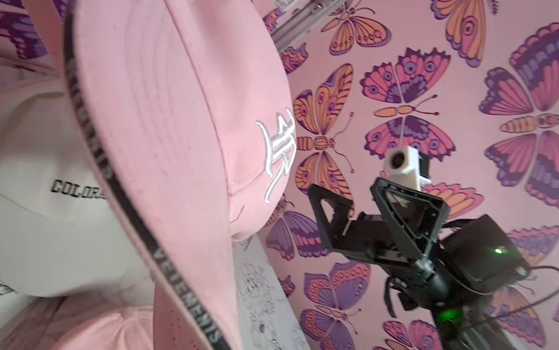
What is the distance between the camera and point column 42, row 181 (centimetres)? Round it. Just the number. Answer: 31
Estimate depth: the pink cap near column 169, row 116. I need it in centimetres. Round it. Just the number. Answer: 8
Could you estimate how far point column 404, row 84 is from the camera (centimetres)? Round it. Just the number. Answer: 75
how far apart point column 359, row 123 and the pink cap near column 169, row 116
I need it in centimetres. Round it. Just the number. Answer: 74
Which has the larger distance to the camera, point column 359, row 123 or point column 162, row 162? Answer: point column 359, row 123
